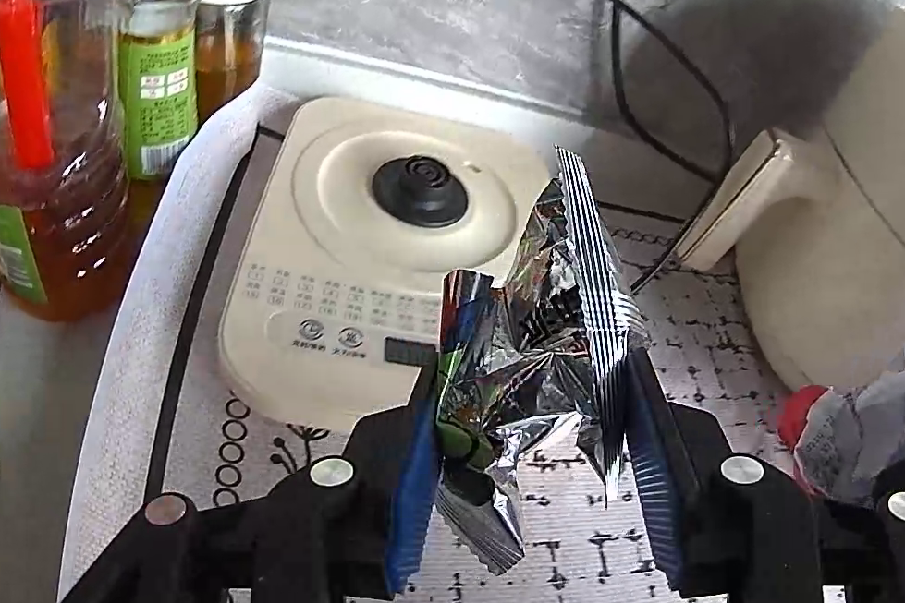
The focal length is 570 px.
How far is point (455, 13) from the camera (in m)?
0.35
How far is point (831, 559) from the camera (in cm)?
6.1
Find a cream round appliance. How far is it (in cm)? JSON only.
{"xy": [376, 200], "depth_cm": 29.8}
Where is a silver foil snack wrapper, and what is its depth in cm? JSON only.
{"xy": [535, 350], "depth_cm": 10.9}
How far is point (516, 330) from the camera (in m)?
0.11
